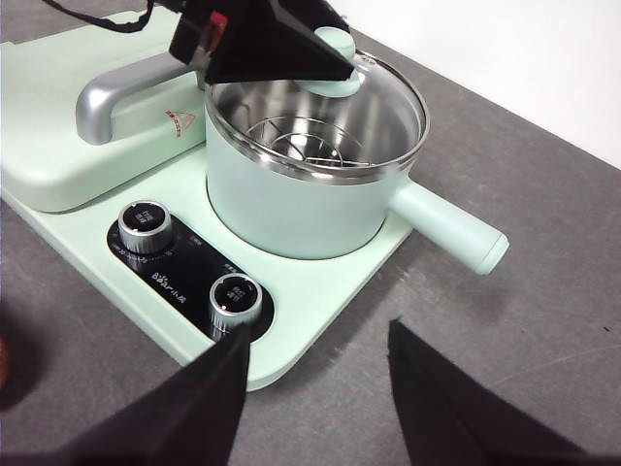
How far does the arm still need to advance before the fingertips are even with the pot near (292, 204)? Use a full sentence.
Answer:
Projected onto the approach axis, the distance from the fingertips to the pot near (292, 204) comes to 163 millimetres.
is the pot near (292, 204) left of the jaws
True or false?
Answer:
true
